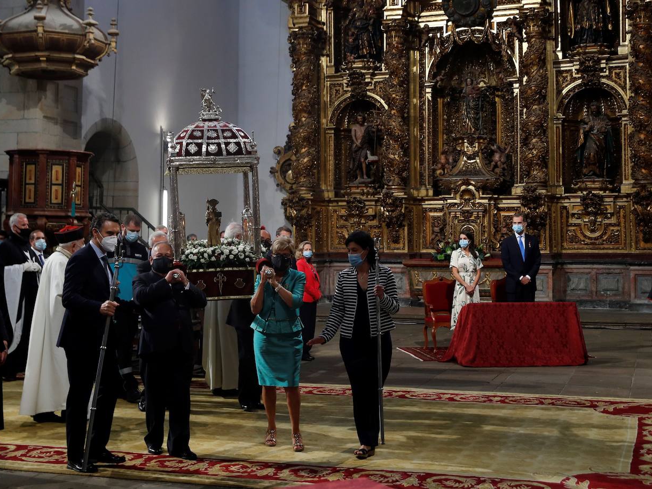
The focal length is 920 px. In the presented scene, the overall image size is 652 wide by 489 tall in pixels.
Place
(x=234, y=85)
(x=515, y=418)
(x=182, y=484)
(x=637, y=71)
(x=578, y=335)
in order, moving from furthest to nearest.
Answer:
(x=234, y=85) > (x=637, y=71) > (x=578, y=335) > (x=515, y=418) > (x=182, y=484)

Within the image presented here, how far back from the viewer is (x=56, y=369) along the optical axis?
7.86 m

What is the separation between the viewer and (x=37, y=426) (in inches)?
301

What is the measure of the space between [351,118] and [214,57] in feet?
11.0

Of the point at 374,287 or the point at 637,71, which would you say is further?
the point at 637,71

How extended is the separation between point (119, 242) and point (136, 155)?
10885 mm

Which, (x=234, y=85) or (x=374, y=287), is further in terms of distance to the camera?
(x=234, y=85)

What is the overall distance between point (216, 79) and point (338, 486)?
1814 cm

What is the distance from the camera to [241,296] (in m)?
8.54

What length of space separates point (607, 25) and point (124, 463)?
1463cm

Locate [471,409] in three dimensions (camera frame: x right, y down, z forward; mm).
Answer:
(1306, 1482, 8274)

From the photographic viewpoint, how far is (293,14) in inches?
757

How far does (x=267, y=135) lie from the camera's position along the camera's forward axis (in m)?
20.7

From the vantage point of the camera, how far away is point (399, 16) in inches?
729

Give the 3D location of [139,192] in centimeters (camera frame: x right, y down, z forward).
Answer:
(-357, -99, 1752)

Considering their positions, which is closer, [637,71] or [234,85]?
[637,71]

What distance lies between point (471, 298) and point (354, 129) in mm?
8018

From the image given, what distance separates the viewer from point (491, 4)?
18450mm

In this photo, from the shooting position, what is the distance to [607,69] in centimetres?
1767

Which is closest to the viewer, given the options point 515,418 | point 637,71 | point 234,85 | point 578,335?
point 515,418

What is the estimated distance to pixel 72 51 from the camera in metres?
14.1

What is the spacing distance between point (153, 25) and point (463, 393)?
11.5 metres

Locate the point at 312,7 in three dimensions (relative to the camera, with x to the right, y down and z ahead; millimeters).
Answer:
(-291, -4962, 19217)
